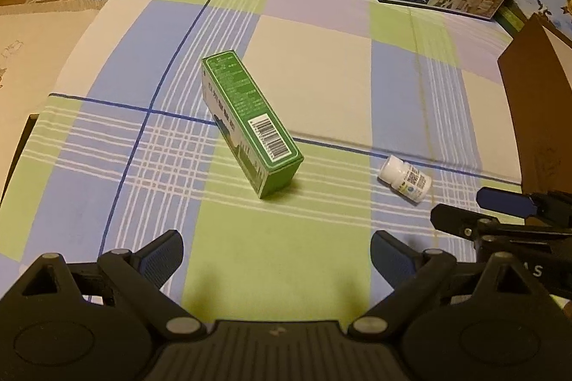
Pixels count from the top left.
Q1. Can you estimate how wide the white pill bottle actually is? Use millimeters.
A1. about 28 mm

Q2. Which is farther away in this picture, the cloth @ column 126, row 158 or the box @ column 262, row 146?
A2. the cloth

